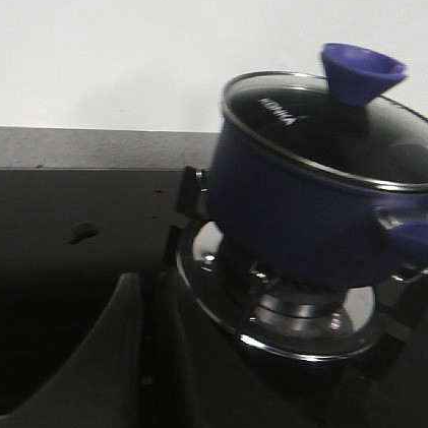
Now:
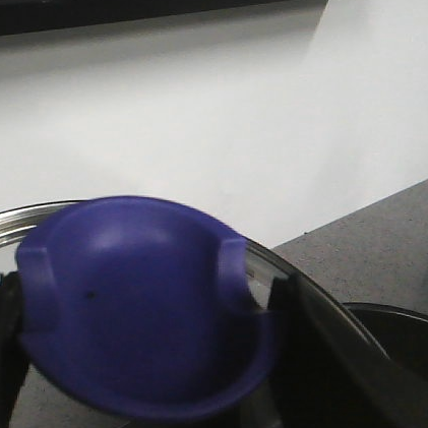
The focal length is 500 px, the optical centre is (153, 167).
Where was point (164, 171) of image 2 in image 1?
[225, 10]
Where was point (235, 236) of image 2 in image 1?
moved
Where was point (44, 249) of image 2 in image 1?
moved
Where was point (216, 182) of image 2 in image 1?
[266, 40]
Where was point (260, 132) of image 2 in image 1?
[315, 10]
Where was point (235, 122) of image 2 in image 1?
out of view
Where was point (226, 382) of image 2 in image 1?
on the gripper
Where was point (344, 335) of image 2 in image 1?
on the gripper
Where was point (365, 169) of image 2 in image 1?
[411, 91]
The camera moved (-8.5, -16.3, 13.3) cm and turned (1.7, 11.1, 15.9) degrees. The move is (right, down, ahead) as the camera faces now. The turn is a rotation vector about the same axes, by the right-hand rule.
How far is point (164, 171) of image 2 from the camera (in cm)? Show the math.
In image 1: (225, 10)
Lens distortion: small
With the camera's turn undone = (225, 10) rotated by (-1.7, -11.1, -15.9) degrees = (85, 26)
Disparity in y = 26 - 171 = -145 px
Pixels from centre = 26 - 167 = -141 px
Depth = (focal length * move down - pixels from centre * move ahead) / disparity = (500 * (-16.3) - (-141) * 13.3) / (-145) = (-8150 - (-1875.3)) / (-145) = -6274.7 / (-145) = 43.3 cm
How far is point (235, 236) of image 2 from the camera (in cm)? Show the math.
In image 1: it moved, so can't triangulate
Estimated depth ≈ 12.4 cm
